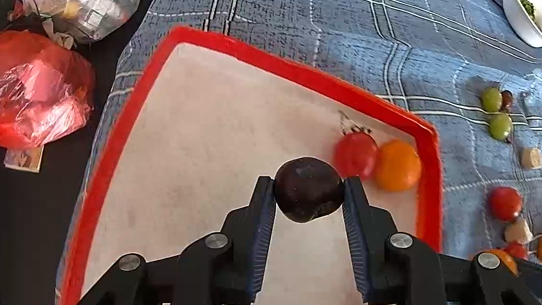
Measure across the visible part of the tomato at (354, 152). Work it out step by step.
True span ≈ 2.8 cm
Edge pixels: (333, 150), (376, 156)
Span in pixels = √((376 - 333)² + (156 - 150)²) = 43 px
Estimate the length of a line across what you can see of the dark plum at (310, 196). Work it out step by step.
True span ≈ 2.6 cm
Edge pixels: (298, 158), (318, 218)
Span in pixels = √((318 - 298)² + (218 - 158)²) = 63 px
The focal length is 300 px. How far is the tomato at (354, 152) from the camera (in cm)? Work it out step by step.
Distance from the camera = focal length · true span / span in pixels = 300 · 2.8 / 43 = 19.5 cm
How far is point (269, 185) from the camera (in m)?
0.113
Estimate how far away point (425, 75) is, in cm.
27.1
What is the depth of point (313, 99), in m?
0.202
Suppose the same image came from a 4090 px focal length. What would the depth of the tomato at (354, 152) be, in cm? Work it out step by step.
Distance from the camera = focal length · true span / span in pixels = 4090 · 2.8 / 43 = 266.3 cm
